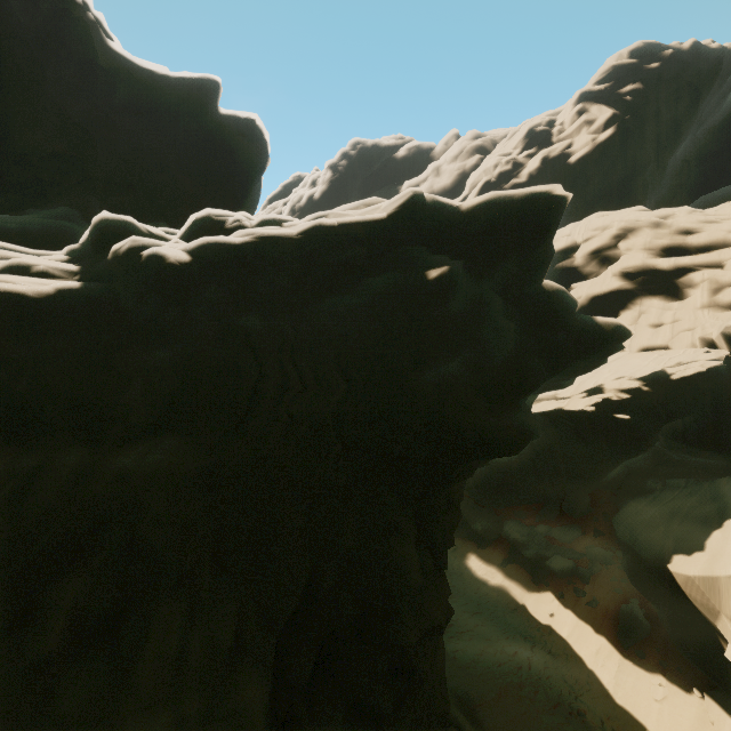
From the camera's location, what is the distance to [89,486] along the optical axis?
7.32 meters

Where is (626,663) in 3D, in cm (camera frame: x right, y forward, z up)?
(1120, 1569, -1277)

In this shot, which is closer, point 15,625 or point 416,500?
point 15,625

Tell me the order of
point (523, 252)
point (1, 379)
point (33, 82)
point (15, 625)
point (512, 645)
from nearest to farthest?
1. point (15, 625)
2. point (1, 379)
3. point (523, 252)
4. point (512, 645)
5. point (33, 82)

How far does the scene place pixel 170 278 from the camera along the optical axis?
816cm

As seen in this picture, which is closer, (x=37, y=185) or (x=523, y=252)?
(x=523, y=252)

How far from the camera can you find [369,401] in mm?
9117

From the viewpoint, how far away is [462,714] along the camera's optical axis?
1177 cm

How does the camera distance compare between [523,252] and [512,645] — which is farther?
[512,645]

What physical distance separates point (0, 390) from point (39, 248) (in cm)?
1659

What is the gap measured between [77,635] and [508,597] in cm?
2172

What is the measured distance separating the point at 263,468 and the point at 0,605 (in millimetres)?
4808

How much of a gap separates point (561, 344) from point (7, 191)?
116 ft

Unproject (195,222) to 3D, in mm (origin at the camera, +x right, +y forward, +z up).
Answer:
(-4891, 10539, 4133)

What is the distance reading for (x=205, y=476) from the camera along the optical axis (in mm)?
8797

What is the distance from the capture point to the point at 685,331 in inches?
876

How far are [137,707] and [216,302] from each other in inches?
300

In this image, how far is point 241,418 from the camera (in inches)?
390

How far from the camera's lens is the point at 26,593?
6105 mm

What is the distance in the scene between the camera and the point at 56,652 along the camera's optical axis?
577 centimetres

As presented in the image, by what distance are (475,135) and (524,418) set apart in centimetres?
7805

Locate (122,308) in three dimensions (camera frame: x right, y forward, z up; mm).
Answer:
(-5764, 8680, 1343)

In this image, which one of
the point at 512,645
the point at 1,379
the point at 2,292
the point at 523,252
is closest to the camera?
the point at 2,292
